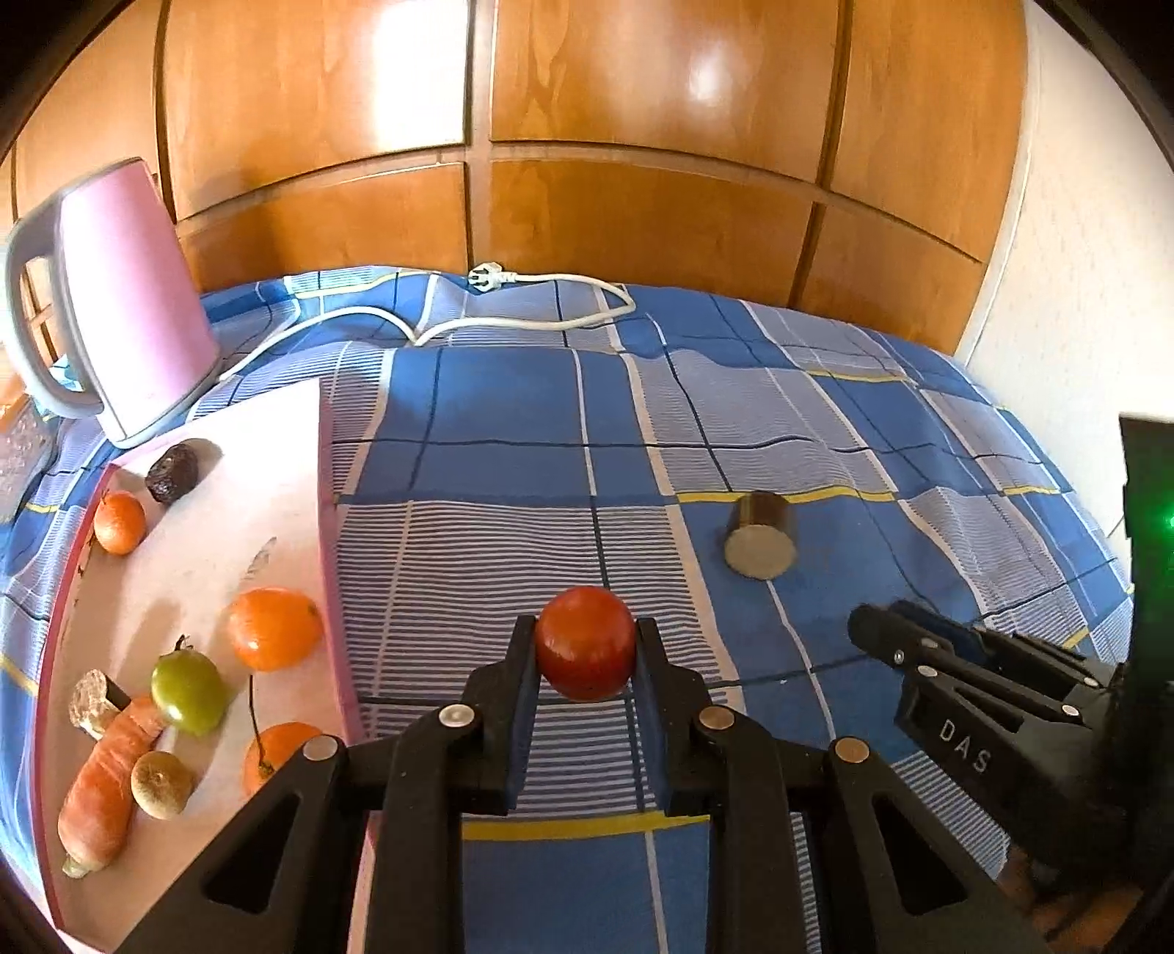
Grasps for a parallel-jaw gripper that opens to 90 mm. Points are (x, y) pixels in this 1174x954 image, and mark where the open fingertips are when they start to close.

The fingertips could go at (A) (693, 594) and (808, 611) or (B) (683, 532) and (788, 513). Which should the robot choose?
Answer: B

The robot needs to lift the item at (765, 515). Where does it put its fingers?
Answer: [[700, 532], [803, 557]]

